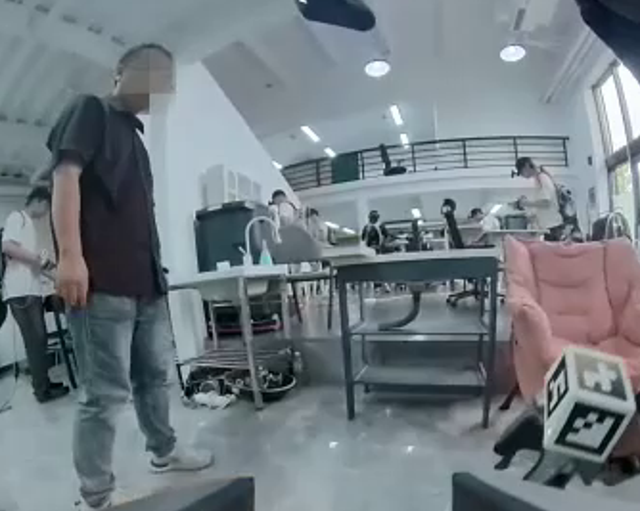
In camera coordinates, pixel x=422, y=477 has a depth of 68.3 cm.
Of pixel x=313, y=492 and pixel x=338, y=391, the camera is farther from pixel x=338, y=391.
As for pixel x=192, y=458 and pixel x=194, y=374, the farther away is pixel x=194, y=374.
Of pixel x=332, y=356 and pixel x=342, y=456, the camera is farther from pixel x=332, y=356.
Taking depth into account, pixel x=192, y=458 and pixel x=313, y=492 are 58.2 cm apart.
Between pixel x=342, y=456 and pixel x=422, y=477, the distance is 30.8 cm.
